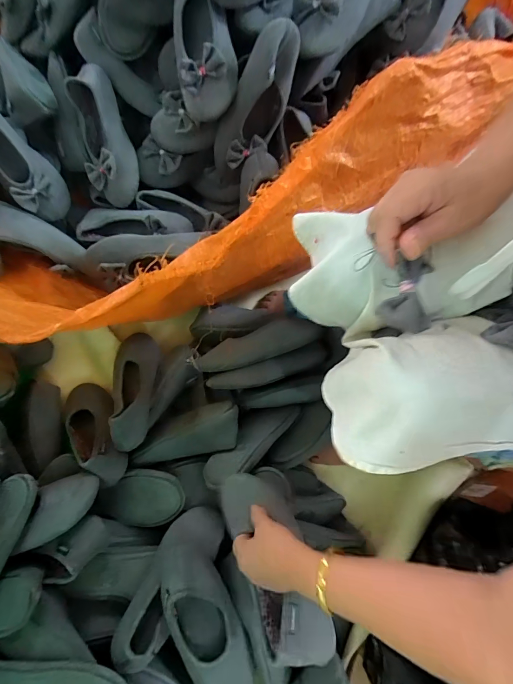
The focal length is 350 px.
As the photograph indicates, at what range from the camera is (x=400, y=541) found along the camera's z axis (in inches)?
26.83

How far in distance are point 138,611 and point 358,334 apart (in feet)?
1.68

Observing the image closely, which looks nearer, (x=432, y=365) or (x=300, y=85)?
(x=432, y=365)

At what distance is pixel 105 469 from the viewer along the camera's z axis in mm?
573

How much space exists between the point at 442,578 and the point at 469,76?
0.67 m

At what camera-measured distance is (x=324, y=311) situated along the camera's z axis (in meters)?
0.43

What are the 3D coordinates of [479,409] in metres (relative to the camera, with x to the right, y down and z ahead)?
(0.204, 0.062, 0.335)

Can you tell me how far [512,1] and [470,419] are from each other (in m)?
0.77

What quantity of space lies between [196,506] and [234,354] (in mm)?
277

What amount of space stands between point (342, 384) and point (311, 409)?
291mm

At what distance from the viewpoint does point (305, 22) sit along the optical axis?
552mm

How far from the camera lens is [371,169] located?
575mm

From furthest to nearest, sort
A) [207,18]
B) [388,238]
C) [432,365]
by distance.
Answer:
[207,18] > [432,365] > [388,238]

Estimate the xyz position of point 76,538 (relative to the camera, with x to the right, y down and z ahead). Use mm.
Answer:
(-272, 295, 520)

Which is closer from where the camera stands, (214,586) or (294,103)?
(214,586)

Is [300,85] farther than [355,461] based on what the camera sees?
Yes

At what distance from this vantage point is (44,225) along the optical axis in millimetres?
646

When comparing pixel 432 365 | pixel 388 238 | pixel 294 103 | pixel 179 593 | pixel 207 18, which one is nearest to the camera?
pixel 388 238

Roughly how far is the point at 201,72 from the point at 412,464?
628 millimetres

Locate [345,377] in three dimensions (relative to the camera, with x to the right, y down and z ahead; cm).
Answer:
(10.2, 4.1, 41.3)

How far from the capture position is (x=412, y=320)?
0.984 feet

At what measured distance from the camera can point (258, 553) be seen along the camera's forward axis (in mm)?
435

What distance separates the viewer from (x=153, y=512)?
597 mm
